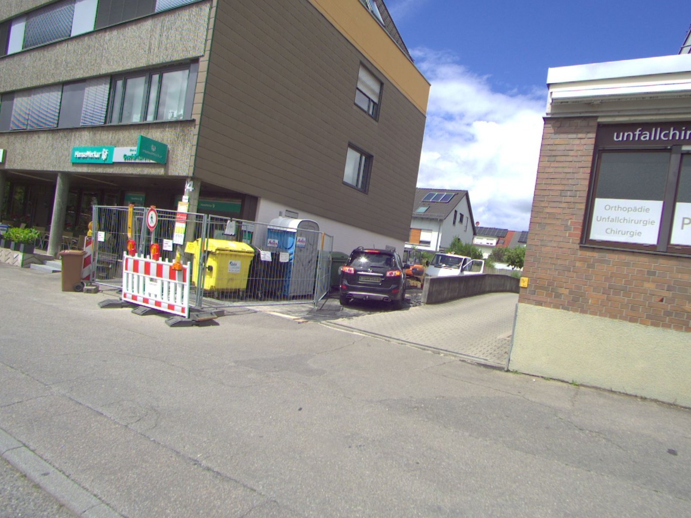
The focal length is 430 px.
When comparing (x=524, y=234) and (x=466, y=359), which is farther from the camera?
(x=524, y=234)

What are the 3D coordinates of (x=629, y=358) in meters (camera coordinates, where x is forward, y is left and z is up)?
(5.71, -3.94, -1.33)

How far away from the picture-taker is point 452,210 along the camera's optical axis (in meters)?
48.1

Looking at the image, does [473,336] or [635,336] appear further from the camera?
[473,336]

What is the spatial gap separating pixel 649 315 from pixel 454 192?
47.3 m

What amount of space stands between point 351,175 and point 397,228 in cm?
443

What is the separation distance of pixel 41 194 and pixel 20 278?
34.5 ft

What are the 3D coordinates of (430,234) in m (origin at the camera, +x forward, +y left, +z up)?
(46.95, -9.47, 2.58)

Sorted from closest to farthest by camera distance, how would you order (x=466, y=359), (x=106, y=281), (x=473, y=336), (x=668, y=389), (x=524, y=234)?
1. (x=668, y=389)
2. (x=466, y=359)
3. (x=473, y=336)
4. (x=106, y=281)
5. (x=524, y=234)

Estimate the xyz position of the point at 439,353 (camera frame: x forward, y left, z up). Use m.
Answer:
(7.38, -1.66, -1.61)

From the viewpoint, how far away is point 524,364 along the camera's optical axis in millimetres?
6451

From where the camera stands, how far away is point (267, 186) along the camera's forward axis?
13.3 meters

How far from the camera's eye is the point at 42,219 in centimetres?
2013

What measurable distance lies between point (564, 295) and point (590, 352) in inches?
34.1

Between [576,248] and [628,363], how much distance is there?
1.69 metres

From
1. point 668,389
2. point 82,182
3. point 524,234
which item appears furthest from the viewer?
point 524,234

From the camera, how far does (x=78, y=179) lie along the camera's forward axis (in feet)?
54.4

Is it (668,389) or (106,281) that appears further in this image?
(106,281)

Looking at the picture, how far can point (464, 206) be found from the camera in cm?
5131

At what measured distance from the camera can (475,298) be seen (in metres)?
17.2

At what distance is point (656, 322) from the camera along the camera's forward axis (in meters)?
5.57

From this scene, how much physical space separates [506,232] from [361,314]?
2915 inches

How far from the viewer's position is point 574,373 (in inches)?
239
